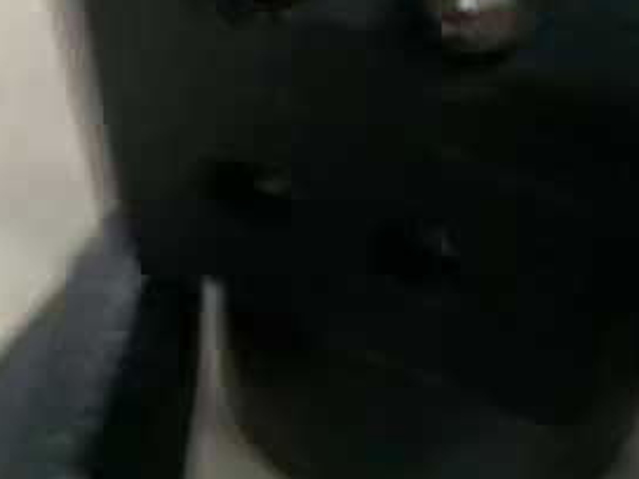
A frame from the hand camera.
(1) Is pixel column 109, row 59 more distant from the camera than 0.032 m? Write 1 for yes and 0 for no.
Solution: 1
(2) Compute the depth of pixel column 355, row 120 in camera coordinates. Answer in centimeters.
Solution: 6.0 cm
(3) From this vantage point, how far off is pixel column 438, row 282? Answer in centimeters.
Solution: 6.6 cm
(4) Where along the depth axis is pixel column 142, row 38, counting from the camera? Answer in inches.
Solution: 2.4 in
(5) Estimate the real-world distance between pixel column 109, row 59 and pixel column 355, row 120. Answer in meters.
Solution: 0.018 m
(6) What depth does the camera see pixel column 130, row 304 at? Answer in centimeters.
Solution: 7.2 cm
